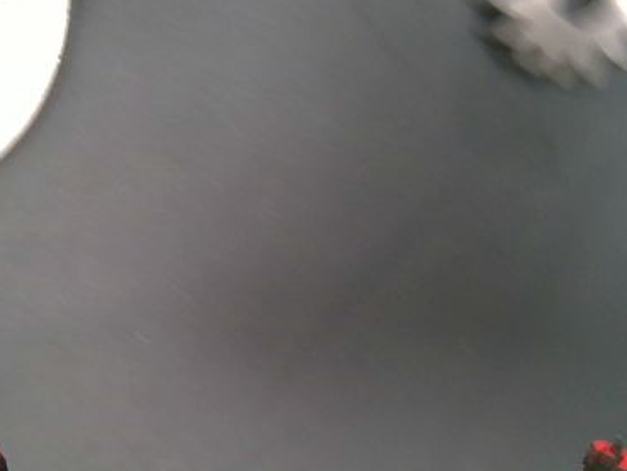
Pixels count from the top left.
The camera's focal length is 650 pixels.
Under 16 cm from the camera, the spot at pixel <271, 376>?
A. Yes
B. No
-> B
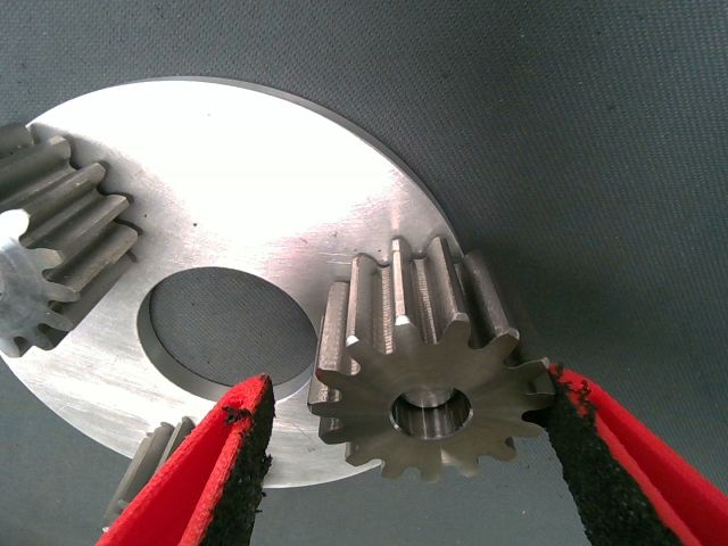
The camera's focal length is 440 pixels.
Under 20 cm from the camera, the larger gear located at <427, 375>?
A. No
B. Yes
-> B
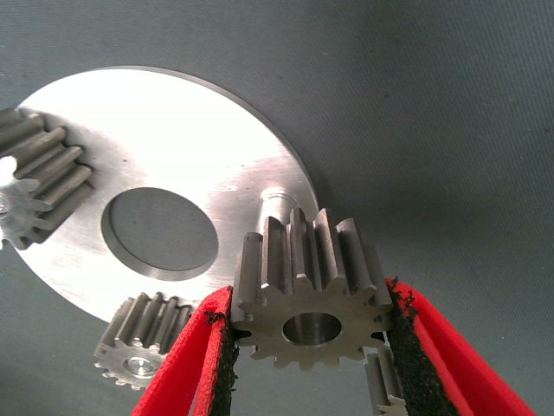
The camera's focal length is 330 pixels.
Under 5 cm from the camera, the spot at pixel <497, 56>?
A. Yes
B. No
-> B
